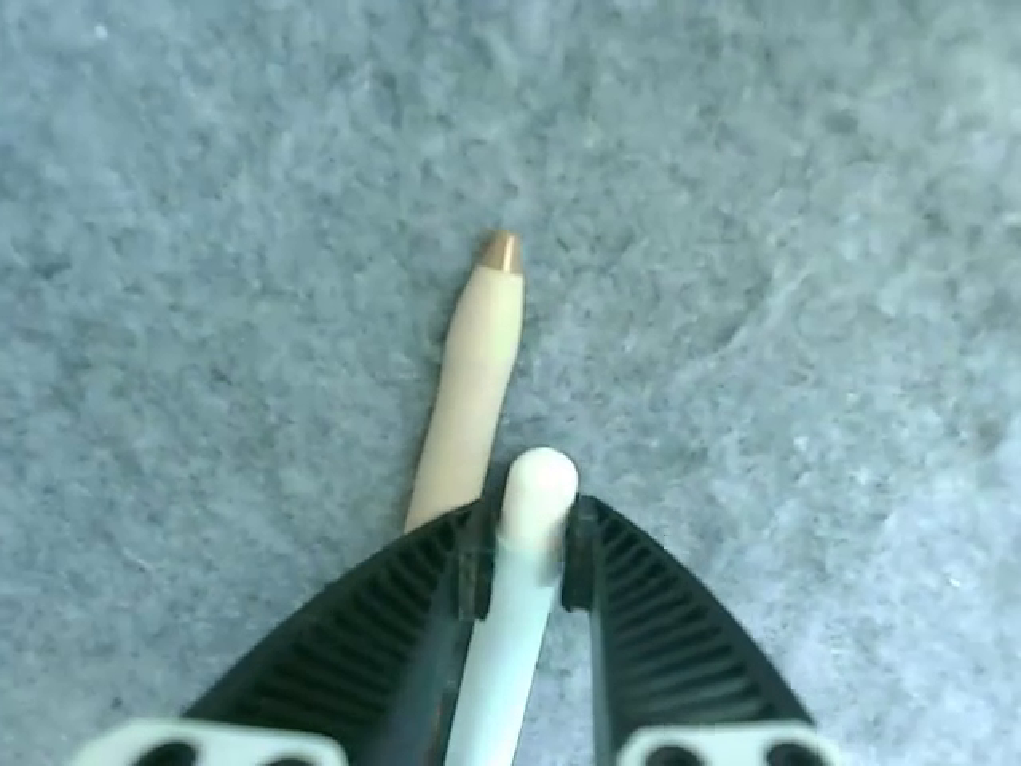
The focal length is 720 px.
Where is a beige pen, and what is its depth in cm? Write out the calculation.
Pixel: (476, 369)
Endpoints: (444, 511), (507, 231)
Span in the image = √((507 − 444)² + (511 − 231)²) = 287 px
Actual span ≈ 4.5 cm
Depth = focal length × actual span ÷ span in the image = 720 × 4.5 ÷ 287 = 11.3 cm
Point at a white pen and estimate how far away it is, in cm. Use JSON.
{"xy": [532, 489], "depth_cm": 11.5}
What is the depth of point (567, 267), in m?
0.110
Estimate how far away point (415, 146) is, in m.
0.103
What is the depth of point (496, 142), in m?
0.104
